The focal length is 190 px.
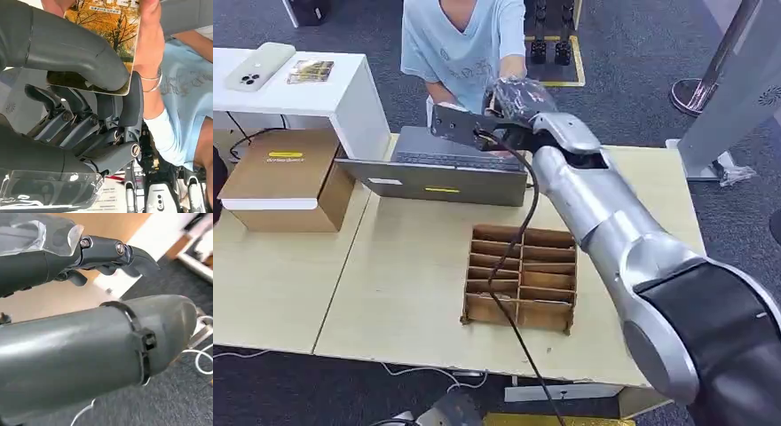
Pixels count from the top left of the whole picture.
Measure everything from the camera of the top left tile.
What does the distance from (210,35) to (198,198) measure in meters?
1.361

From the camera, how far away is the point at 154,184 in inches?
64.04

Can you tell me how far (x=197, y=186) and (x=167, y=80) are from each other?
4.179 ft

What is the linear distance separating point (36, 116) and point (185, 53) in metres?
1.142

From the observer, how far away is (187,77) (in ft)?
2.214

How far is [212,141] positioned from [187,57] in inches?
12.45

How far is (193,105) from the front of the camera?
2.082 ft

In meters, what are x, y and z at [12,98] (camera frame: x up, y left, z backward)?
(0.057, 0.682, -1.467)

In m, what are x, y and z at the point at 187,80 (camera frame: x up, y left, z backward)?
(0.094, -0.295, -0.671)

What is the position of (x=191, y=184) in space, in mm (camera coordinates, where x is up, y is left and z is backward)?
(-665, -721, -1556)

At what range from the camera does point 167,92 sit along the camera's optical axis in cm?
67.0

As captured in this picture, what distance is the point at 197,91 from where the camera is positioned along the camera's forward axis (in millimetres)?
647

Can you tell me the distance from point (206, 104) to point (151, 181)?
1.251m

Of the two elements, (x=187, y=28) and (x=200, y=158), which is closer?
(x=187, y=28)

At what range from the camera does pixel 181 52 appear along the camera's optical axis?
2.306 ft

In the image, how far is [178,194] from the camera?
1.600 meters

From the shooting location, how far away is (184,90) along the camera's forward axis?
2.177ft

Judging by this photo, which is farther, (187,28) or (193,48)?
(193,48)

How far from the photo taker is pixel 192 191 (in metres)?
1.532

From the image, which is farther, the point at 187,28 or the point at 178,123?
the point at 178,123

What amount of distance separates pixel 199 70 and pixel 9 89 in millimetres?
1361
